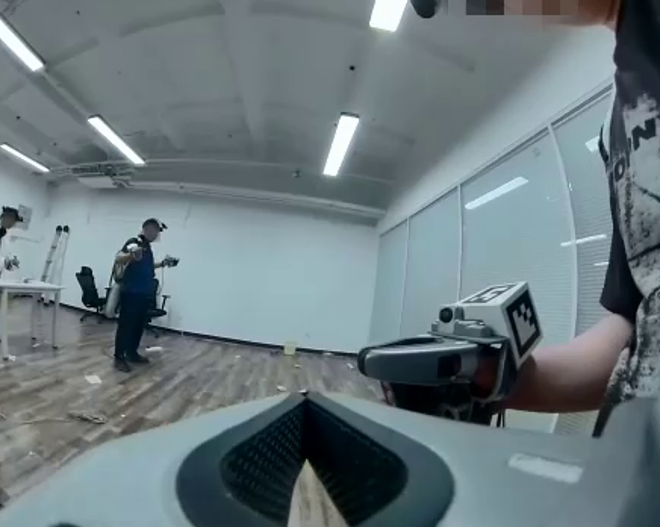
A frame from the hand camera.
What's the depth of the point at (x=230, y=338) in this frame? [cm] Approximately 381.7 cm.
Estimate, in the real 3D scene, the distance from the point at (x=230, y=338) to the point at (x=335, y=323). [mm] Approximately 1986 mm.
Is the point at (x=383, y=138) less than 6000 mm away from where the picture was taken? Yep.
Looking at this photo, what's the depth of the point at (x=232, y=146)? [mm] Approximately 3907 mm.
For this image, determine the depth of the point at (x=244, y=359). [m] Approximately 3.080 m.
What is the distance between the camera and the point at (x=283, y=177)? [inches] Approximately 163.0 in.
